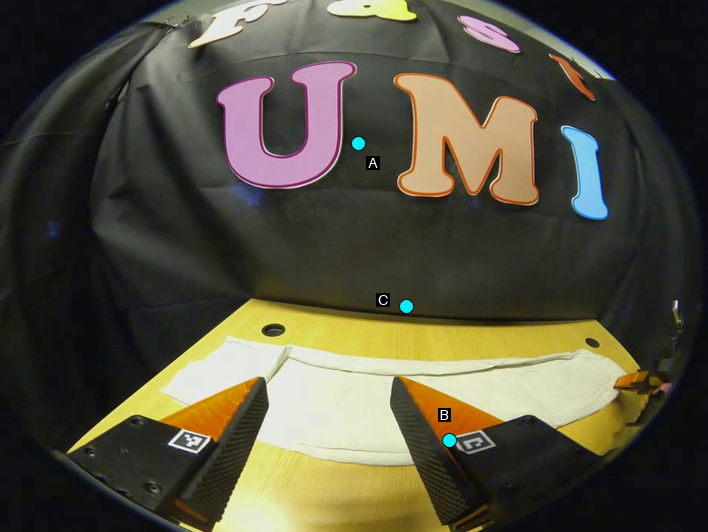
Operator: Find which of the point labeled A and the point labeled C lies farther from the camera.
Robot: The point labeled C.
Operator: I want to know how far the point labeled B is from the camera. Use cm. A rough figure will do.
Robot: Roughly 7 centimetres.
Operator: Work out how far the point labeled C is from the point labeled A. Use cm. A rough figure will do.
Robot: Roughly 41 centimetres.
